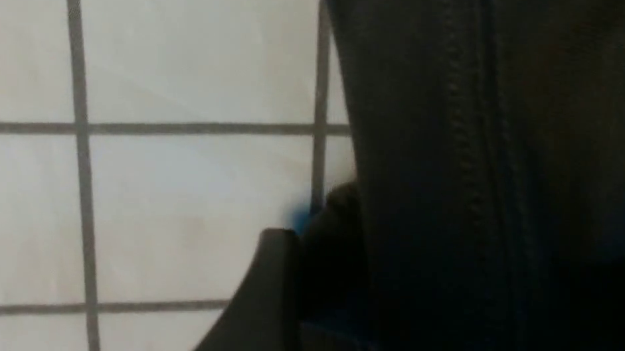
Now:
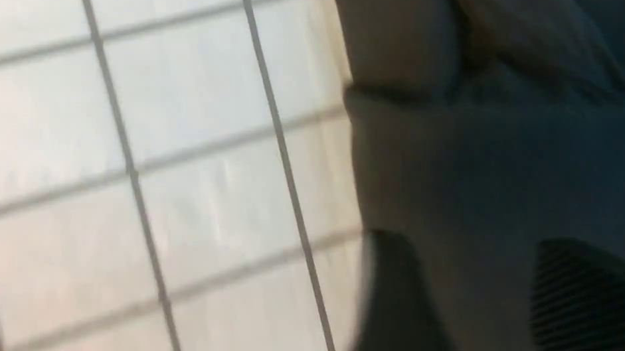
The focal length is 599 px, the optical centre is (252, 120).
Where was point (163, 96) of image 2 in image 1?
out of view
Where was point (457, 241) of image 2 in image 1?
out of view
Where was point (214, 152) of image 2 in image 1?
out of view
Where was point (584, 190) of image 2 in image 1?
out of view
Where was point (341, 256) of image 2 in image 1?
out of view
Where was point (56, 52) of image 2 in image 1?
out of view
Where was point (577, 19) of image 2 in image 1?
out of view
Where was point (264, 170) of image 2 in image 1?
out of view
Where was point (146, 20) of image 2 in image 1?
out of view
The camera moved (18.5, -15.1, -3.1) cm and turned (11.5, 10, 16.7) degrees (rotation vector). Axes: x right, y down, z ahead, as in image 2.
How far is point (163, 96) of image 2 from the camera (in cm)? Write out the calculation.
Match in image 1: out of view, so can't triangulate
Depth ≈ 19.8 cm
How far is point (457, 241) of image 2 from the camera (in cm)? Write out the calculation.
Match in image 1: out of view, so can't triangulate
Depth ≈ 21.2 cm
